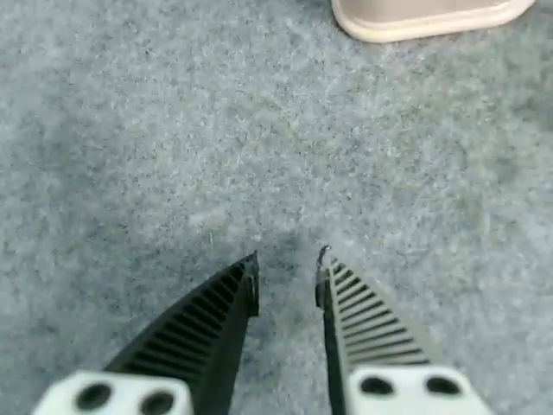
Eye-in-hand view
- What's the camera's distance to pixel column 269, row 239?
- approx. 14.1cm
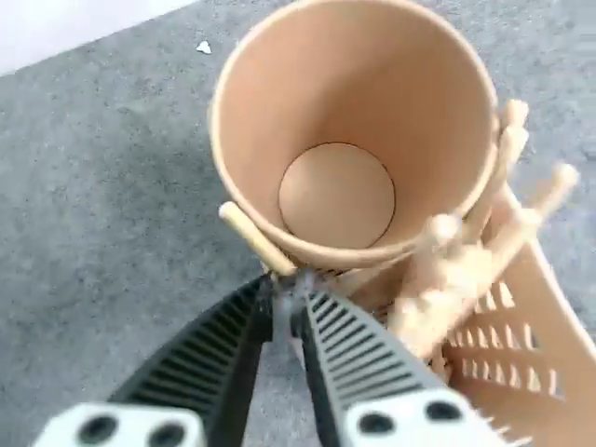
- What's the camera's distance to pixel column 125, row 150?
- approx. 23.9cm
